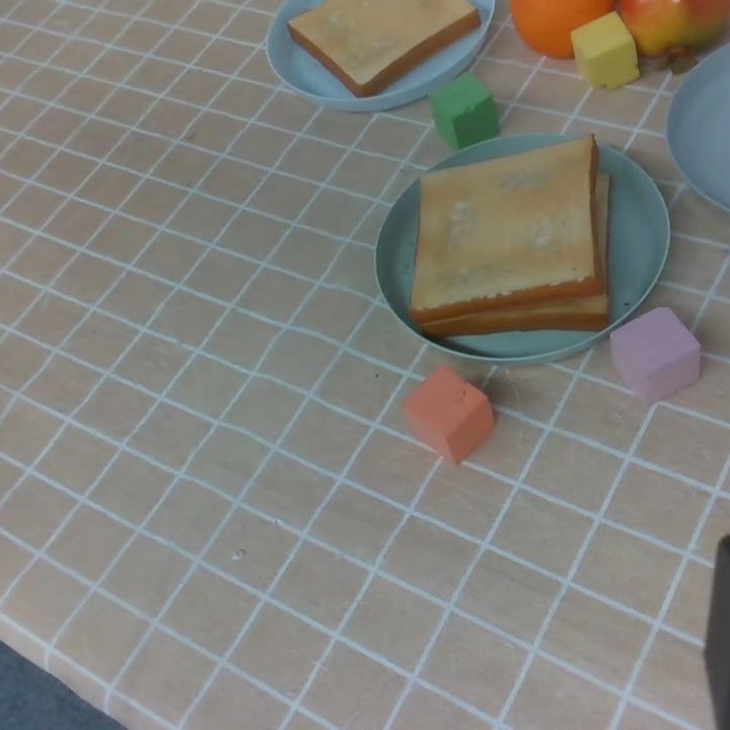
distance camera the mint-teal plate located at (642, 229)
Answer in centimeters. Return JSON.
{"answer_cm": 58.3}

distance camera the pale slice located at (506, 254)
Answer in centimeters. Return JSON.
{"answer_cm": 54.8}

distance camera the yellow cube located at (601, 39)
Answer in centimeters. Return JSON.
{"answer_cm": 64.6}

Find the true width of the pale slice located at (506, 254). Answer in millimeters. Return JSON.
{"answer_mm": 112}

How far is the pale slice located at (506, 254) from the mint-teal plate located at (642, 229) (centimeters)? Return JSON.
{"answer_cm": 9.8}

